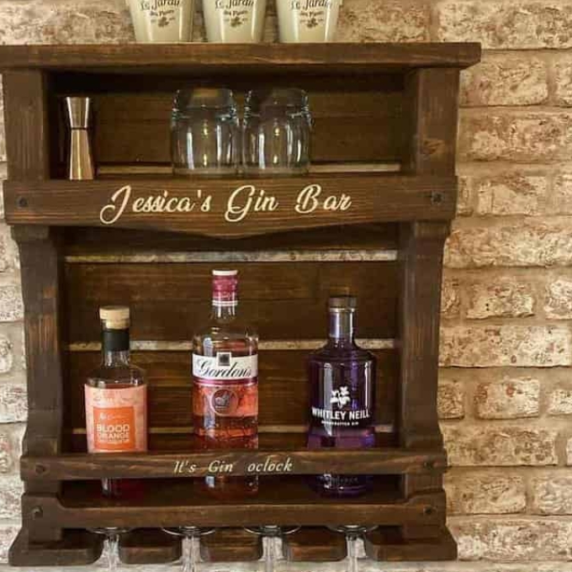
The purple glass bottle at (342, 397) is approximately 0.3 feet in width.
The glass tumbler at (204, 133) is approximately 0.3 feet in width.
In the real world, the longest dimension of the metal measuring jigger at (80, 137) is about 0.3 feet.
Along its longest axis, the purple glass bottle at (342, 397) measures 0.9 feet.
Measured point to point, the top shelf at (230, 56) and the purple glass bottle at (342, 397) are 1.5 feet apart.
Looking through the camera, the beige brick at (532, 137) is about 5.7 feet away.
